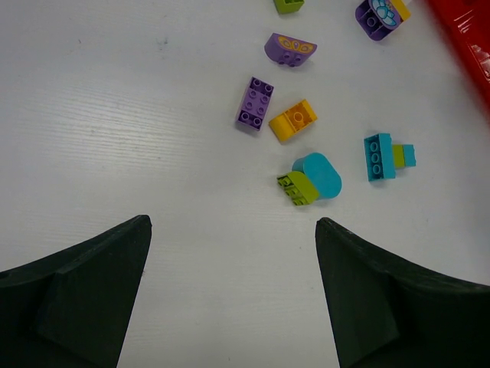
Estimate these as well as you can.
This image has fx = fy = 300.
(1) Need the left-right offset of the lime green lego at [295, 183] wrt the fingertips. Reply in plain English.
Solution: Around 0.068 m to the right.
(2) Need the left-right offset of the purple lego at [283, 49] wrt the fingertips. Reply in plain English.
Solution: Around 0.057 m to the right.
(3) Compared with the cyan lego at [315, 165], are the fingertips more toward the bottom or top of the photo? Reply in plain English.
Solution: The fingertips are nearer the bottom of the photo than the cyan lego at [315, 165].
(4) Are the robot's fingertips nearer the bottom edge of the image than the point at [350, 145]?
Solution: Yes.
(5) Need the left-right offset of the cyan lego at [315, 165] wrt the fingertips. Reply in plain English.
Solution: Around 0.095 m to the right.
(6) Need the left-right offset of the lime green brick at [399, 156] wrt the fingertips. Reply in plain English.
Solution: Around 0.221 m to the right.
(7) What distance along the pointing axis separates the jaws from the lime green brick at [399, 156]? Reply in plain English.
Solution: Roughly 0.214 m ahead of the tips.
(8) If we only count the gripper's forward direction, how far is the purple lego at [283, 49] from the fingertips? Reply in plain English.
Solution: 0.294 m or so.
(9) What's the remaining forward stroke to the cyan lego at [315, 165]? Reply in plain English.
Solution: 0.175 m or so.
